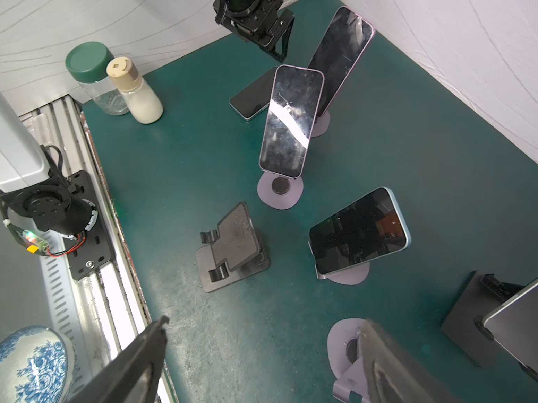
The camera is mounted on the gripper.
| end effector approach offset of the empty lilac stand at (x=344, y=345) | 0.151 m |
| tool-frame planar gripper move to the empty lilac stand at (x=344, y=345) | Right 0.121 m, down 0.243 m |
